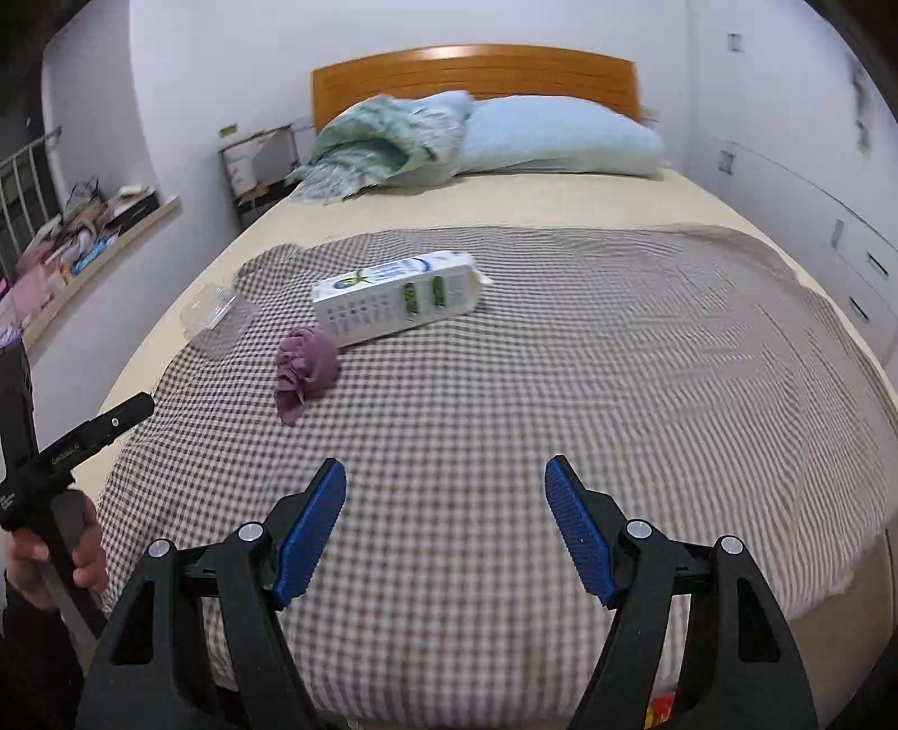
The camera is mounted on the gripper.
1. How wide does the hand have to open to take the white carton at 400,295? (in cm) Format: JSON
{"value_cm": 9}
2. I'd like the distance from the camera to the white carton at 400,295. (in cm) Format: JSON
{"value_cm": 41}
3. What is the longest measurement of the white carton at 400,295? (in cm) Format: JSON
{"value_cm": 21}
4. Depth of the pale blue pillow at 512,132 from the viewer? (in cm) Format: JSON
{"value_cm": 97}
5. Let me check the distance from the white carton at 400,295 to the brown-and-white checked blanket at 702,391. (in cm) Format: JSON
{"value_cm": 40}
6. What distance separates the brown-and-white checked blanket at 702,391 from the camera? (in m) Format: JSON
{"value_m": 0.34}
